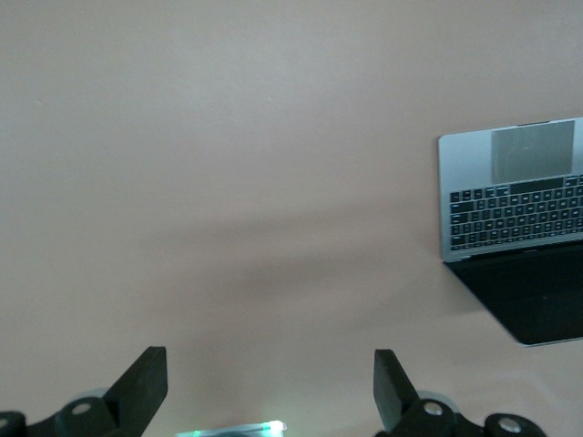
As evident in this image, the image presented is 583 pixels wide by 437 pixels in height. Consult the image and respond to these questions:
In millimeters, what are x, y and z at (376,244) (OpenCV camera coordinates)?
(135, 36, 580)

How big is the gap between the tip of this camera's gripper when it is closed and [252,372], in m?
0.504

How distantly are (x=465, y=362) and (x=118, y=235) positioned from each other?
64.2 centimetres

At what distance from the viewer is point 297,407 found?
0.643 m

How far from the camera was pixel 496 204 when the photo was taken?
0.574 metres

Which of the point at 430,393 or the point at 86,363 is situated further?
the point at 430,393

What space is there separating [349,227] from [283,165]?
5.69 inches

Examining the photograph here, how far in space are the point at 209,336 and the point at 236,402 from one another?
14.2 centimetres

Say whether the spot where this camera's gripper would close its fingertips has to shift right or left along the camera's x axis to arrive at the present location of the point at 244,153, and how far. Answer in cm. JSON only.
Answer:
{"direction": "left", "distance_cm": 6.4}

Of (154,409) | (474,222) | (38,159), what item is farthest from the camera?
(474,222)

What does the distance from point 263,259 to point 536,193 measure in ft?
1.514

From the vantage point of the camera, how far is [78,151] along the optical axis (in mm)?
515

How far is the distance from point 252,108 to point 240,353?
40.7 cm

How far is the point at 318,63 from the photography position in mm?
508

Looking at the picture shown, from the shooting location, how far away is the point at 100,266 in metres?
0.558

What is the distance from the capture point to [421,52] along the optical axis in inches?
20.24

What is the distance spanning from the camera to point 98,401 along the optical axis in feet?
0.351

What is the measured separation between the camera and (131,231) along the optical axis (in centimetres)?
54.8

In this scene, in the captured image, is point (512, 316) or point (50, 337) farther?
point (50, 337)

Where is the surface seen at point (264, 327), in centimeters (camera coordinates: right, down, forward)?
(-5.1, 17.9, 60.2)

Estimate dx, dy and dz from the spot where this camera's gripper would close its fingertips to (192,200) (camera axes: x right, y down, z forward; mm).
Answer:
(-146, -96, 379)

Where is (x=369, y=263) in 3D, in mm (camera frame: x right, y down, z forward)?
(125, 68, 587)

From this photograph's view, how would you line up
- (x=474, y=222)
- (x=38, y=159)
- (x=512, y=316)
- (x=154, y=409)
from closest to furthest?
(x=154, y=409)
(x=512, y=316)
(x=38, y=159)
(x=474, y=222)

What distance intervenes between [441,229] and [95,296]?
0.576m

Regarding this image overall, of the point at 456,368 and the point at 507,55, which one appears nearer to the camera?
the point at 507,55

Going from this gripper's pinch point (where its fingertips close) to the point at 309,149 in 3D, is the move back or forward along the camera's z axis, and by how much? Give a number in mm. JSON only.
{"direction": "forward", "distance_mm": 373}

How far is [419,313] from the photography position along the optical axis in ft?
2.018
